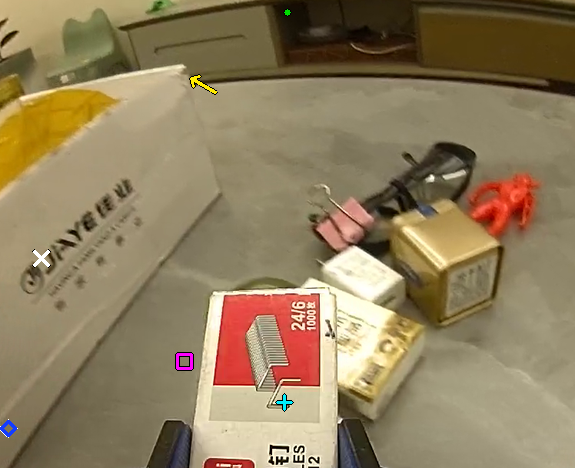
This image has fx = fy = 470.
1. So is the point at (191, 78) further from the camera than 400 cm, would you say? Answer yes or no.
no
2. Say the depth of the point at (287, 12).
around 161.8 cm
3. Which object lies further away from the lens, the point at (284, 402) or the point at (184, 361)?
the point at (184, 361)
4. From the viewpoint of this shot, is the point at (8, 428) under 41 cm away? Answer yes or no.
yes
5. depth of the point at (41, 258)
around 24.6 cm
